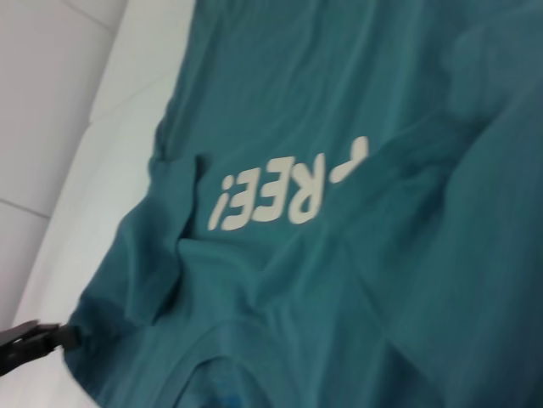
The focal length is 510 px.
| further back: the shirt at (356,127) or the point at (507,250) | the shirt at (356,127) |
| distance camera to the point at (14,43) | 89 centimeters |
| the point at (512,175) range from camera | 24 centimeters |
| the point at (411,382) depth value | 25 centimeters |
